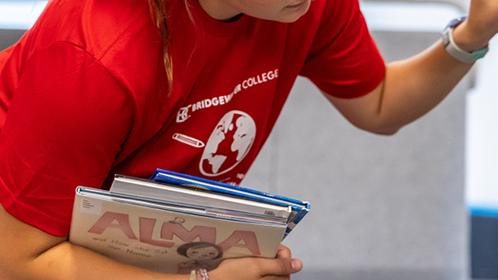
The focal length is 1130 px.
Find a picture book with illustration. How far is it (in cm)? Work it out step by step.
Position in the image: (180, 222)
Edge pixels: (72, 221), (295, 222)
Size in pixels = √((295 − 72)² + (222 − 221)²) = 223 px
Actual size ≈ 24.0 cm
Depth = focal length × actual size / size in pixels = 1130 × 24.0 / 223 = 121.6 cm
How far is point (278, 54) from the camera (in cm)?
134.2
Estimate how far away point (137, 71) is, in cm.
118.0
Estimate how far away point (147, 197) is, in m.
1.18
